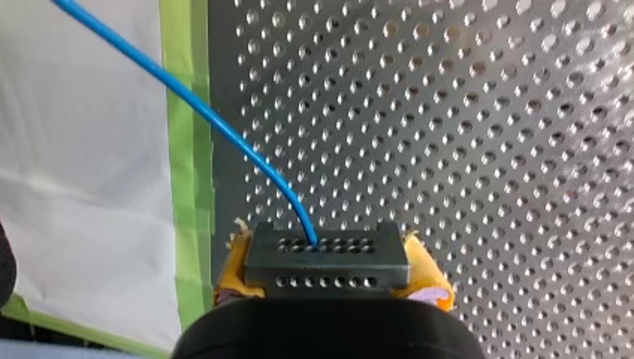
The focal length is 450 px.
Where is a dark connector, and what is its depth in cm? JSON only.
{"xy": [326, 253], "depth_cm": 11.6}
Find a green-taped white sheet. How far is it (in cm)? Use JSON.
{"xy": [82, 186], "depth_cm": 46.7}
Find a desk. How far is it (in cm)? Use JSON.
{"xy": [464, 135], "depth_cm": 32.3}
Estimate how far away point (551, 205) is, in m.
0.33
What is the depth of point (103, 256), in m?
0.50
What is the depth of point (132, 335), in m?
0.56
